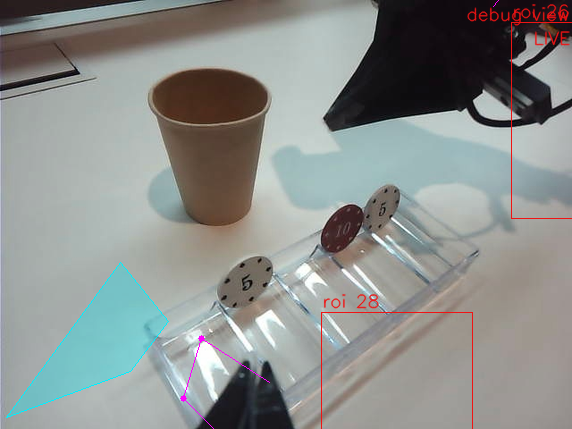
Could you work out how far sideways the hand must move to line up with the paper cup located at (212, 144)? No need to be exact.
Left by 4 cm

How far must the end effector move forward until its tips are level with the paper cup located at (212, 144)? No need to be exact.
17 cm

